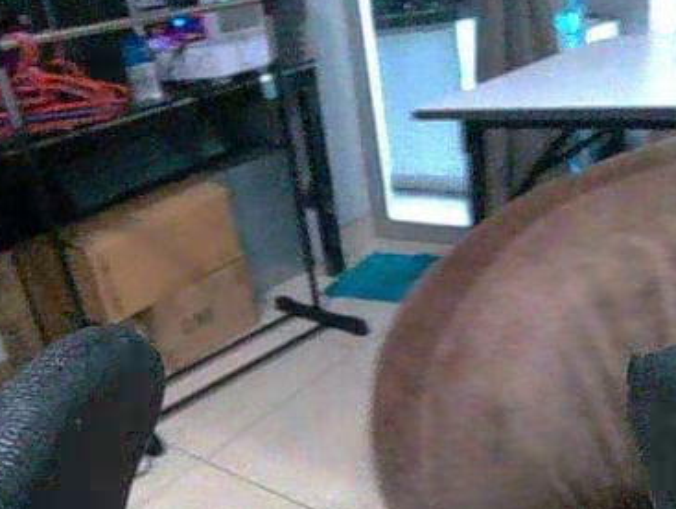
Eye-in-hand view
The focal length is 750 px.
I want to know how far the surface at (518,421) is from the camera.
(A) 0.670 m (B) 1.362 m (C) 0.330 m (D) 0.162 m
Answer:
A
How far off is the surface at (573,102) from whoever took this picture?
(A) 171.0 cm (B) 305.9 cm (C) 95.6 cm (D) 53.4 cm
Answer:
C
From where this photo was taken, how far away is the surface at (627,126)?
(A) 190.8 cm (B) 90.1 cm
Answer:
B
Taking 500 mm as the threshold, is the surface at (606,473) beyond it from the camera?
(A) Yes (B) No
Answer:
A
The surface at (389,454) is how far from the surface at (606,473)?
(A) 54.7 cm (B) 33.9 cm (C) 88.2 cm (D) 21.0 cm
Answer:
D
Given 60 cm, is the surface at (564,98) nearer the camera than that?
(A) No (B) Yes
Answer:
A
